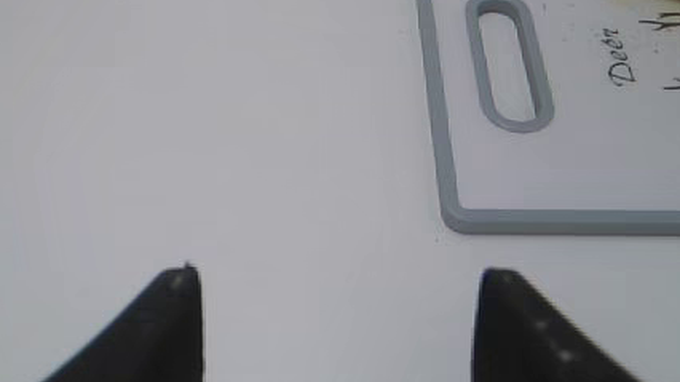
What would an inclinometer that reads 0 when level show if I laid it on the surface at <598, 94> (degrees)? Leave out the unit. 1
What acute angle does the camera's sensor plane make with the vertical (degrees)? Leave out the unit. 56
